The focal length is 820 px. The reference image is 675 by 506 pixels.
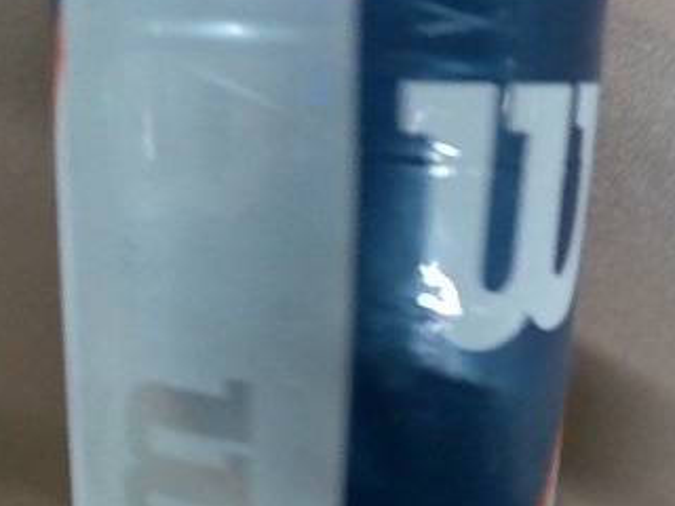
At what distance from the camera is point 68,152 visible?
100mm

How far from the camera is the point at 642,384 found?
0.155m

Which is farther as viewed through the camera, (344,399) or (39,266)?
(39,266)

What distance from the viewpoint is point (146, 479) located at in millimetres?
102

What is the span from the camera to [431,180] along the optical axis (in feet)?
0.299

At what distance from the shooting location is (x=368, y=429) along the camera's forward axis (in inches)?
3.76

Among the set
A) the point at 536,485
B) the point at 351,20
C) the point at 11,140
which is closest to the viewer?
the point at 351,20

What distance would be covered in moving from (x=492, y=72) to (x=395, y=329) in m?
0.031

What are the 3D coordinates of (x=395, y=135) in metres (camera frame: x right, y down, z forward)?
(0.006, -0.013, 0.089)

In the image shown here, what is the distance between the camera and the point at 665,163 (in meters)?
0.144

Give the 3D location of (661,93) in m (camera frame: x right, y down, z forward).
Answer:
(0.057, -0.028, 0.140)

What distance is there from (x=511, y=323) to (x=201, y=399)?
1.52 inches

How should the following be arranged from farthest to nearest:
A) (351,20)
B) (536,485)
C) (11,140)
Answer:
1. (11,140)
2. (536,485)
3. (351,20)

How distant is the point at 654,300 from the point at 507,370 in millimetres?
63

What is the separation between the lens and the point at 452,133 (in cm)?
9.1

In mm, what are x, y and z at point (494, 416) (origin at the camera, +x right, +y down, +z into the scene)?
(20, 21, 102)

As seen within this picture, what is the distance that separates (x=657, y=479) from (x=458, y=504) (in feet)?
0.255

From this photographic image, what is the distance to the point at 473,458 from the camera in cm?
10.1

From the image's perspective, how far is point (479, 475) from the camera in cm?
10.2

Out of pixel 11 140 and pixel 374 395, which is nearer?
pixel 374 395

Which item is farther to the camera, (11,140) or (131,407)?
(11,140)

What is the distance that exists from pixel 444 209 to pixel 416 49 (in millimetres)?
18

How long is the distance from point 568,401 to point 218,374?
0.289 feet
